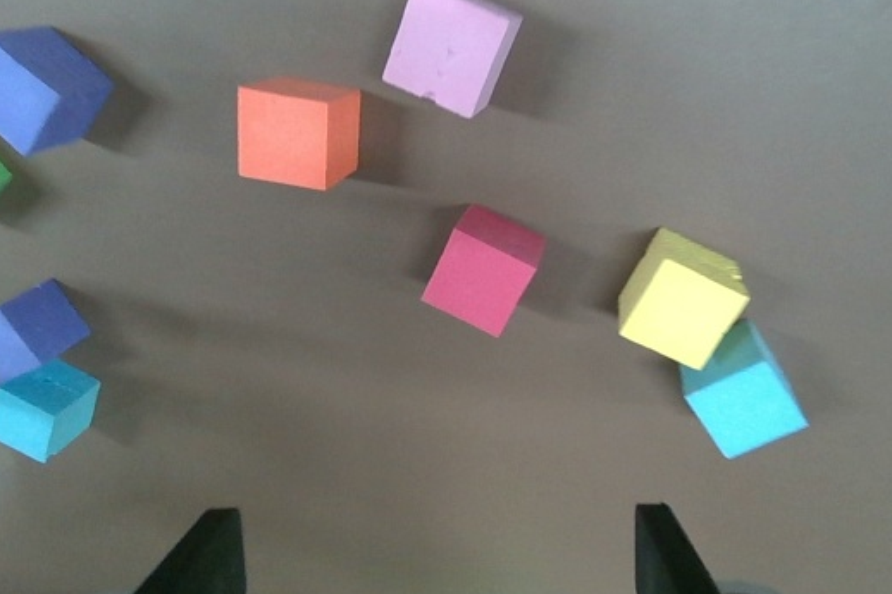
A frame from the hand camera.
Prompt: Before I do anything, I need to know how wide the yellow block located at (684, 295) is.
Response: 2.9 inches

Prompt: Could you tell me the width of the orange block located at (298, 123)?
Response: 3.1 inches

